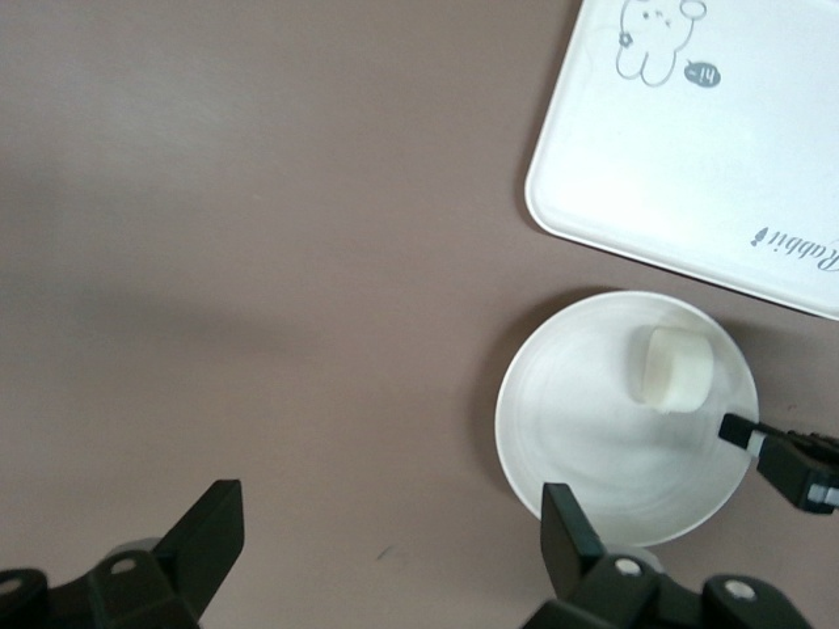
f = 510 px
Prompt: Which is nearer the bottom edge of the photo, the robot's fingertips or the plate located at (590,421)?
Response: The robot's fingertips.

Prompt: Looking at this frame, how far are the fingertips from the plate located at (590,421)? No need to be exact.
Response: Roughly 12 in.

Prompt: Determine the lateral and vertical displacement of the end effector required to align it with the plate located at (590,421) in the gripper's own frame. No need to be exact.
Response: 6 in to the right; 2 in down.

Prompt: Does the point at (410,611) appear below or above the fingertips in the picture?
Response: Below.

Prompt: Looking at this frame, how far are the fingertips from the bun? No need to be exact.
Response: Roughly 12 in.

